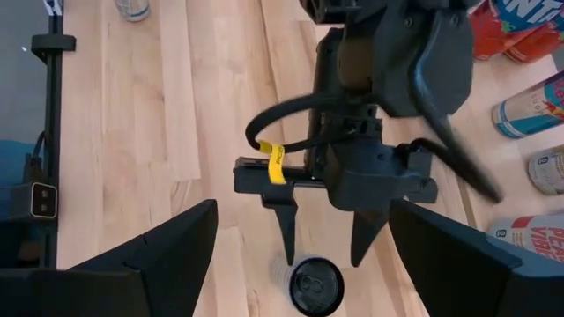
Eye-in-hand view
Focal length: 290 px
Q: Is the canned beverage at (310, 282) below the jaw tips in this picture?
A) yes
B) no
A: A
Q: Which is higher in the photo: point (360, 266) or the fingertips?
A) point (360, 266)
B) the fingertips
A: B
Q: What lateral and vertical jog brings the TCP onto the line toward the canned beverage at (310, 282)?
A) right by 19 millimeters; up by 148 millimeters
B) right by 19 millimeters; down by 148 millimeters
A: B
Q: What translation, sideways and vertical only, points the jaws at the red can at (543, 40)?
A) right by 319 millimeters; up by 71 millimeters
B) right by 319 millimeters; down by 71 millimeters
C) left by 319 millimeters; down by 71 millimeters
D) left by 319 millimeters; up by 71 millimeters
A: A
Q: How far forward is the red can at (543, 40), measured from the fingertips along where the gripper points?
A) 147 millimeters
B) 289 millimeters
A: B
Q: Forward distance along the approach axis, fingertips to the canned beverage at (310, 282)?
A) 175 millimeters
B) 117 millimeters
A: B
